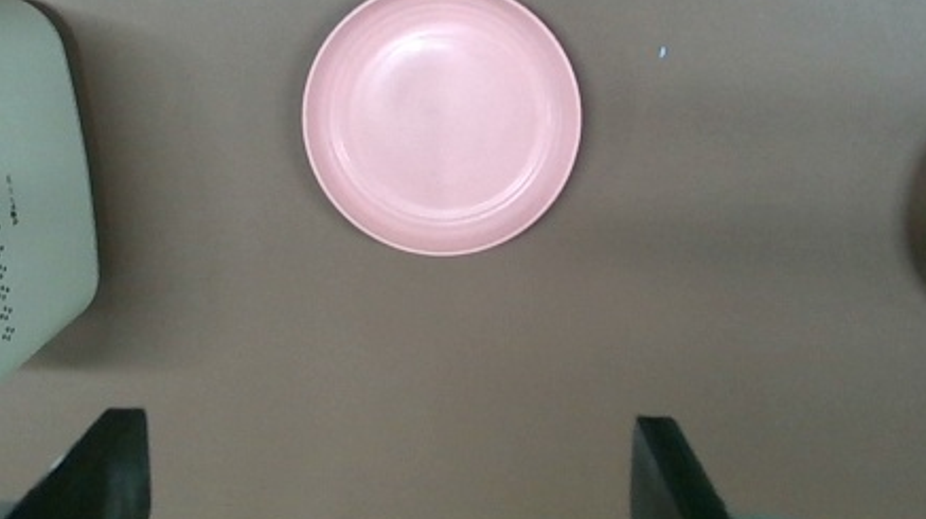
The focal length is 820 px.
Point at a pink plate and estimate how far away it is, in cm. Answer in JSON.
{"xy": [441, 117], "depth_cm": 60.5}
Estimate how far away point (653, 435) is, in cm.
14.0
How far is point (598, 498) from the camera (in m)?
0.660
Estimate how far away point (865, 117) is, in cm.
59.7
